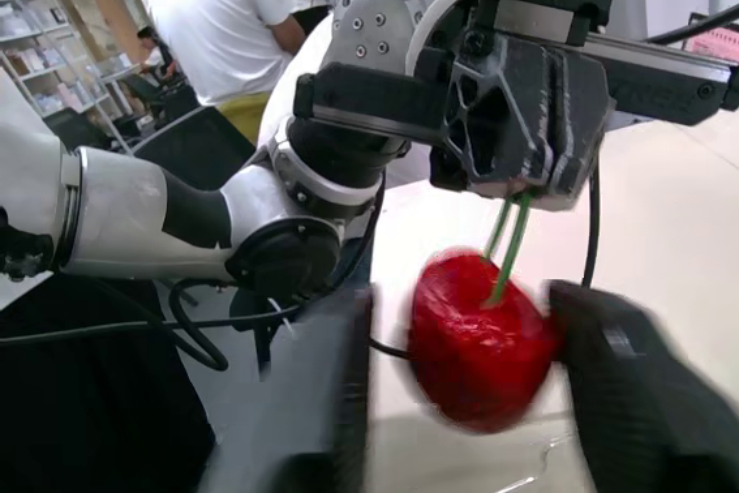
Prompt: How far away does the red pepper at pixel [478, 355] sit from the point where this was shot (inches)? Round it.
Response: ~3 inches

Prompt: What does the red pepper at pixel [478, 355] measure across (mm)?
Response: ~28 millimetres

